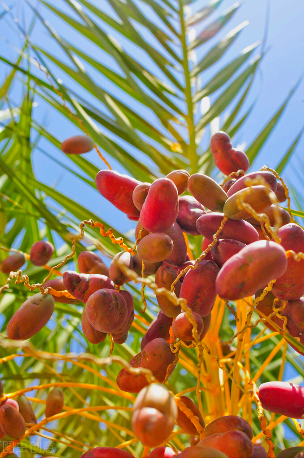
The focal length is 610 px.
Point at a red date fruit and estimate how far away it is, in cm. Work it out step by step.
Position in the image: (160, 206)
Endpoints: (153, 231), (168, 178)
Span in pixels = √((168 - 153)² + (231 - 178)²) = 55 px
True span ≈ 3.3 cm
Depth = focal length · true span / span in pixels = 610 · 3.3 / 55 = 36.6 cm
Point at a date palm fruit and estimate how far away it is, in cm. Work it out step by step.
Position in the image: (250, 270)
Endpoints: (216, 292), (284, 249)
Span in pixels = √((284 - 216)² + (292 - 249)²) = 80 px
True span ≈ 3.9 cm
Depth = focal length · true span / span in pixels = 610 · 3.9 / 80 = 29.7 cm
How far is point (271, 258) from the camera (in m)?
0.296
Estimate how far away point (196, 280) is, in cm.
35.0
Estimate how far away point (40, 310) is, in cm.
37.9
